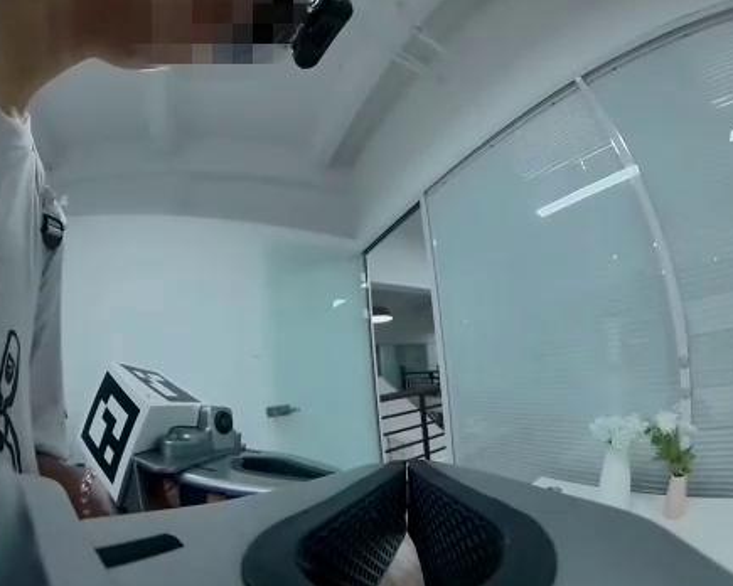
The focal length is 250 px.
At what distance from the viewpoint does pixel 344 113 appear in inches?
79.80

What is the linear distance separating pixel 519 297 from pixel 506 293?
0.226 ft

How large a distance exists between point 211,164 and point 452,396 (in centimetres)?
266.1

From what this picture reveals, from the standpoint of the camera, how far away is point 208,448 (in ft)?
0.473

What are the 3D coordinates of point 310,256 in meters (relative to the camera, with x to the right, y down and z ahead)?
(-0.453, -0.297, 2.097)

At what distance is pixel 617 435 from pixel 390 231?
183.5 cm

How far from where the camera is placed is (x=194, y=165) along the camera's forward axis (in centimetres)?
201.9

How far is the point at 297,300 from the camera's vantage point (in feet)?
6.376

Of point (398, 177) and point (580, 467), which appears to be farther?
point (398, 177)

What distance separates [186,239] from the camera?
172.9cm

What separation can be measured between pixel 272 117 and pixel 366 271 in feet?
5.494

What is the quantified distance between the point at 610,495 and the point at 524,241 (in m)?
0.979

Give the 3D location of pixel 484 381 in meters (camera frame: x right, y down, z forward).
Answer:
(0.545, 0.407, 1.050)

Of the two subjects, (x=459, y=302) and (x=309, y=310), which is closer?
(x=459, y=302)

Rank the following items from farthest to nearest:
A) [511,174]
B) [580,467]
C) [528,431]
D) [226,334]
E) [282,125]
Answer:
1. [282,125]
2. [226,334]
3. [511,174]
4. [528,431]
5. [580,467]

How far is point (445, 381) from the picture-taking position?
1261 millimetres

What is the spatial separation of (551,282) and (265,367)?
176.5cm

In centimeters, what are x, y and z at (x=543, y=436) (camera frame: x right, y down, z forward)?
(69.3, 56.1, 75.3)

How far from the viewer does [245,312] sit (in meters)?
1.760

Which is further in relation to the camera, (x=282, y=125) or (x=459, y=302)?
(x=282, y=125)

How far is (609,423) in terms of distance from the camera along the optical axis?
42.9 centimetres

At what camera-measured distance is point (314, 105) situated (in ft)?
6.733

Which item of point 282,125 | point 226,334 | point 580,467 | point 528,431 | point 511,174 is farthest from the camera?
point 282,125
